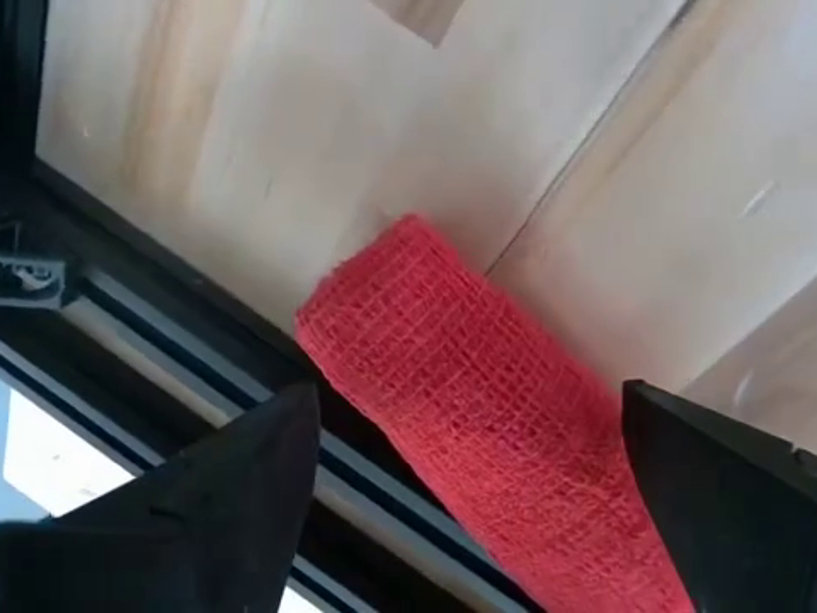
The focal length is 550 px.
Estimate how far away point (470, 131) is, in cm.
11.4
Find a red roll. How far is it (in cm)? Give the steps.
Pixel: (467, 409)
Opposite edges: (444, 505), (590, 369)
Apparent size = √((590 − 444)² + (505 − 369)²) = 200 px
Physical size ≈ 4.2 cm
Depth = focal length × physical size ÷ apparent size = 550 × 4.2 ÷ 200 = 11.6 cm
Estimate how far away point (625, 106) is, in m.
0.10
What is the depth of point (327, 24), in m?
0.11
